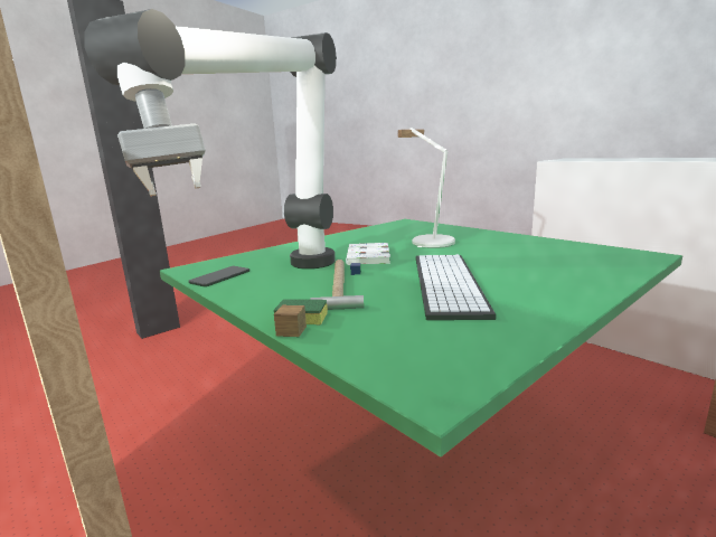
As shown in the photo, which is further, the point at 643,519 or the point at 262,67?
the point at 643,519

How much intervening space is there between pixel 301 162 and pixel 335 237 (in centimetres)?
45.8

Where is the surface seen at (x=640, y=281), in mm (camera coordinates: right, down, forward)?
(648, 30, 959)

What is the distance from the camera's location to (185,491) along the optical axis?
119.7 cm

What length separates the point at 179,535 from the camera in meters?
1.061

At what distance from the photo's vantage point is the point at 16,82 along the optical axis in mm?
178

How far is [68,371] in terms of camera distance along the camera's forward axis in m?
0.211

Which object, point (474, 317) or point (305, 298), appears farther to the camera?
point (305, 298)

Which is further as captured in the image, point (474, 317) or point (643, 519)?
point (643, 519)

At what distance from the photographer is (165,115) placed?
2.240 ft

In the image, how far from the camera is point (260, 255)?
4.413ft

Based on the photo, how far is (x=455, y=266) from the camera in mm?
1073

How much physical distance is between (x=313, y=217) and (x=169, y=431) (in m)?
0.947

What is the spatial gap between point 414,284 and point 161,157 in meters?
0.601

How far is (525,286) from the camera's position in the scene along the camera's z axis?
956 mm

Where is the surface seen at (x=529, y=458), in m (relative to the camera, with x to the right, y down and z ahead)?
(0.520, 0.574, 1.266)

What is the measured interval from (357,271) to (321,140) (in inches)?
14.87

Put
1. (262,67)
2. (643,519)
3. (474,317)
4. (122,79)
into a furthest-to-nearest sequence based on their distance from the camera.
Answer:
(643,519), (262,67), (474,317), (122,79)

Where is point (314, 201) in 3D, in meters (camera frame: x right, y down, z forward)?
(-0.117, -0.180, 1.133)

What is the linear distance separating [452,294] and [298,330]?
0.337 meters

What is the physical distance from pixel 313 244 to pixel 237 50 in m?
0.515

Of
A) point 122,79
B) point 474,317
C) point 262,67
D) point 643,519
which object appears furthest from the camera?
point 643,519

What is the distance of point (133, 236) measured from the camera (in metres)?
2.083
